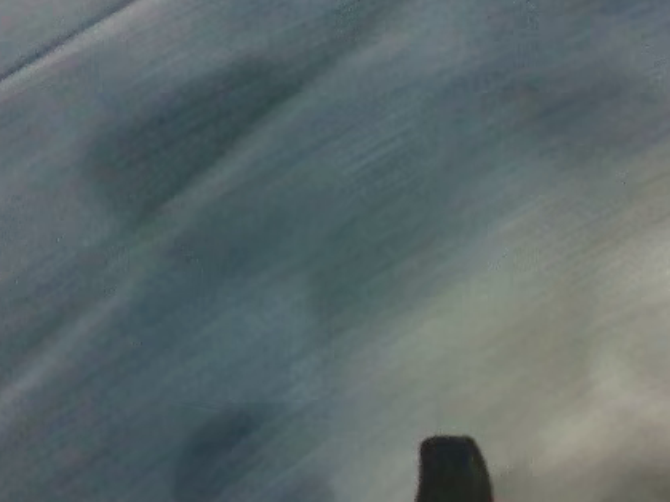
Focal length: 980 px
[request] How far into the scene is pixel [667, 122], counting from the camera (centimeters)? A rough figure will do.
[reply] roughly 26cm
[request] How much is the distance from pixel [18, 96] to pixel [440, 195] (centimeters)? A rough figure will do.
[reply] roughly 11cm
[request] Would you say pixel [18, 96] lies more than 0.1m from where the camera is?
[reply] yes
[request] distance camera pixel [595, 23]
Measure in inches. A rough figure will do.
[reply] roughly 10in
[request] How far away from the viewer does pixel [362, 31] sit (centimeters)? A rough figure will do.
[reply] roughly 26cm
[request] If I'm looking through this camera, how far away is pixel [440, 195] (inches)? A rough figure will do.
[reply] roughly 10in
